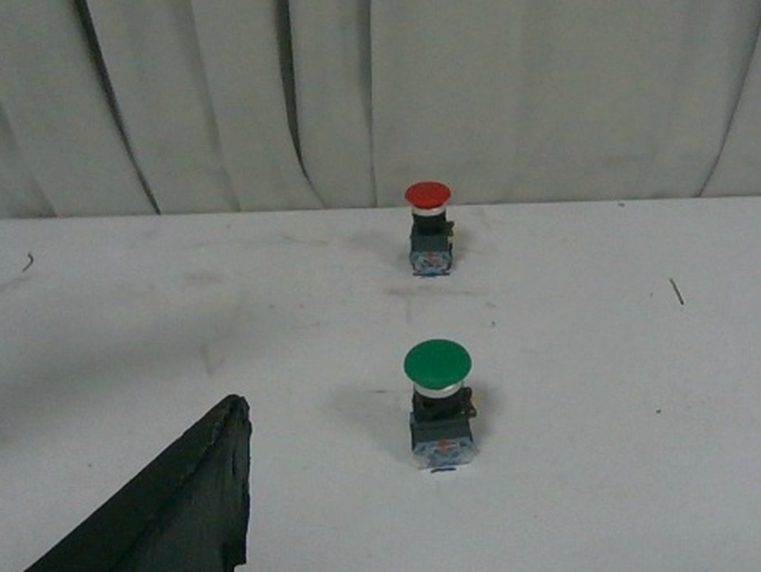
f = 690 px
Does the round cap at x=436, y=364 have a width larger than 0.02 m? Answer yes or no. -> yes
